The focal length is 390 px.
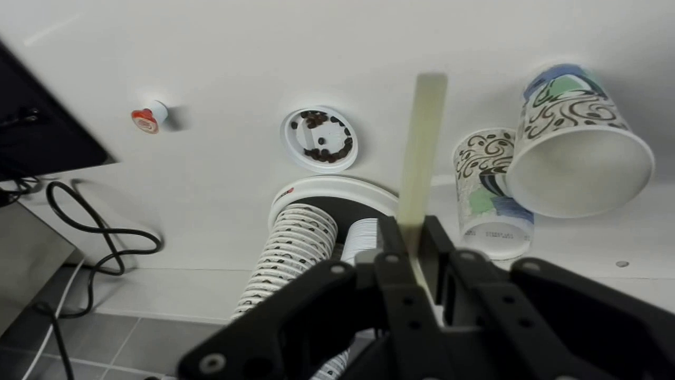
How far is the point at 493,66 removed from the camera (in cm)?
35.1

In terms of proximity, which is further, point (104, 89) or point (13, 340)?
point (13, 340)

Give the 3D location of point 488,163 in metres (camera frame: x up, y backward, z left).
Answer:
(0.028, -0.371, -0.142)

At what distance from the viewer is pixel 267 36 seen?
384 mm

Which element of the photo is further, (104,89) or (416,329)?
(104,89)

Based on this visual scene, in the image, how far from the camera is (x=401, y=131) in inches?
16.99

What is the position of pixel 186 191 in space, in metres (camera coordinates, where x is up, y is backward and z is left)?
(0.002, -0.635, 0.251)

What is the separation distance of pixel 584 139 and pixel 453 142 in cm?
17.0

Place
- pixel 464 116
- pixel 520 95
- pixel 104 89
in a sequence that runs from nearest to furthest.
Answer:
pixel 520 95
pixel 464 116
pixel 104 89

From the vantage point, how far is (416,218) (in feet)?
0.526

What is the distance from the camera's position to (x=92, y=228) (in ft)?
2.631

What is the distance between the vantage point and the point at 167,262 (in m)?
0.867

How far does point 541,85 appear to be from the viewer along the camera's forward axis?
31.9 cm

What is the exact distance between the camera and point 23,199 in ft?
2.608

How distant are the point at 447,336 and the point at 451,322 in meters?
0.039

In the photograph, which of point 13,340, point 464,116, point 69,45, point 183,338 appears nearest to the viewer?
point 464,116

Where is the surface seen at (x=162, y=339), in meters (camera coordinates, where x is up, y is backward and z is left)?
(-0.289, -0.763, 0.351)

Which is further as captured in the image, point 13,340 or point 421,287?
point 13,340

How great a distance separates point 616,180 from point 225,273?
0.724m

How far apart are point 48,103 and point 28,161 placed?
0.193m

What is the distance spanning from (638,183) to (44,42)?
617mm

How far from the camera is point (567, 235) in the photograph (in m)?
0.485

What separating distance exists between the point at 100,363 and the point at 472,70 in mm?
855
